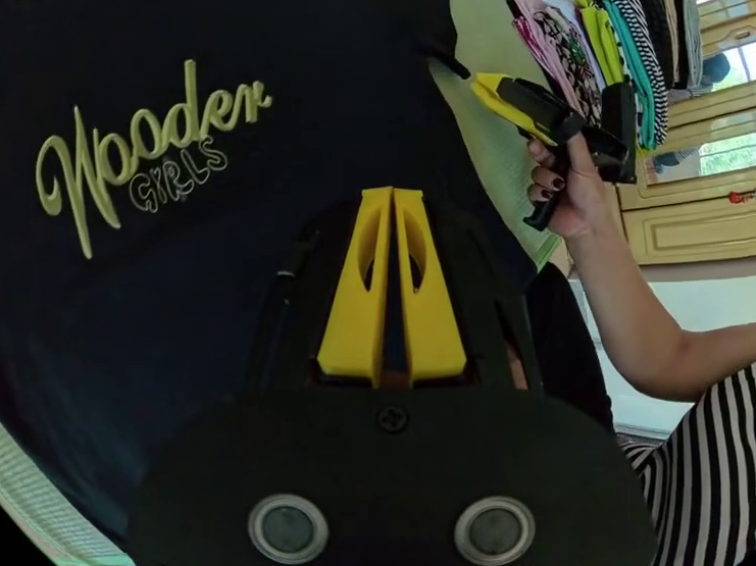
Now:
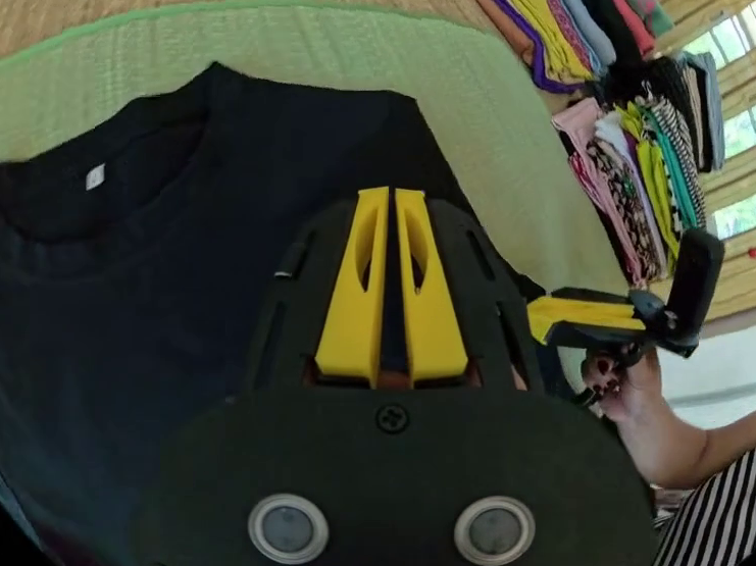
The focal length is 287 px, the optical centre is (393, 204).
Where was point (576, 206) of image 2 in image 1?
[517, 57]
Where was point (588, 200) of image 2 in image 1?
[535, 62]
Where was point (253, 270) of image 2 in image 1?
out of view
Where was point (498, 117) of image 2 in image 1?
out of view
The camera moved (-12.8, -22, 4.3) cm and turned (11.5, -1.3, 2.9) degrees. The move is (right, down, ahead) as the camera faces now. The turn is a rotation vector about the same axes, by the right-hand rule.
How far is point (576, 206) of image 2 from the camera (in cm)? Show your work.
Match in image 1: (517, 57)
Lens distortion: too large to triangulate
Depth by eye ≈ 54.2 cm
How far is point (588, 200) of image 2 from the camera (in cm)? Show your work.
Match in image 1: (535, 62)
Lens distortion: too large to triangulate
Depth by eye ≈ 59.0 cm
